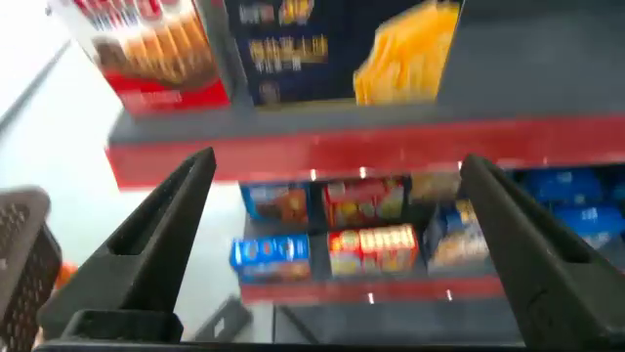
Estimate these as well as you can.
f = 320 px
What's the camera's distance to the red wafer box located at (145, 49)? 23.4 cm.
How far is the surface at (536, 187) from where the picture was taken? 54.5 cm.
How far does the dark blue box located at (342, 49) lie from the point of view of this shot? 22.6 cm.
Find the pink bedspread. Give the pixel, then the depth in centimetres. Pink bedspread not found.
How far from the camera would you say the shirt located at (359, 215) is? Not in this picture.
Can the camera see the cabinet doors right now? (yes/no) No.
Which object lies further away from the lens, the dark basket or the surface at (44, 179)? The surface at (44, 179).
